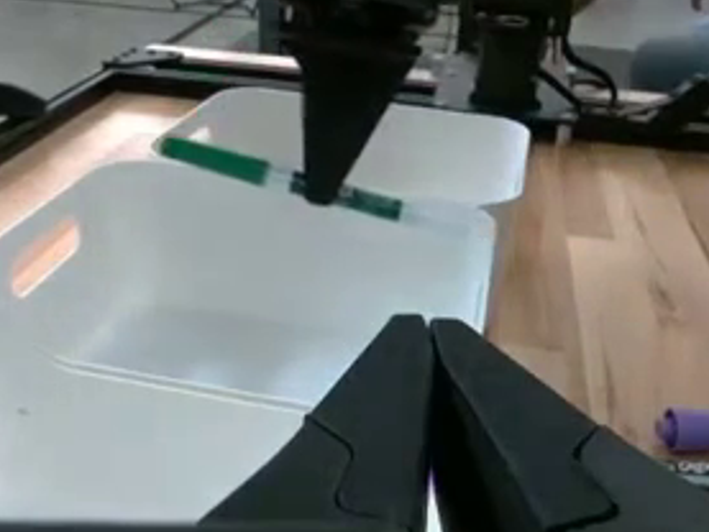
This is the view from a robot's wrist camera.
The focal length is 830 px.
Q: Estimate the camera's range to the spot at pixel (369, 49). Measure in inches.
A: 12.2
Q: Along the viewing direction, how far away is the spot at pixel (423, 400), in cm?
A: 8.1
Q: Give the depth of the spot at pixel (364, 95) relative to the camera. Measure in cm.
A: 32.8
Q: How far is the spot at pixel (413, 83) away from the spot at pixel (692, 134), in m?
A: 0.265
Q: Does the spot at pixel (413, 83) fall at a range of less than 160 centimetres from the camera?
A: Yes
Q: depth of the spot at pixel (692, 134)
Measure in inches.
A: 28.2
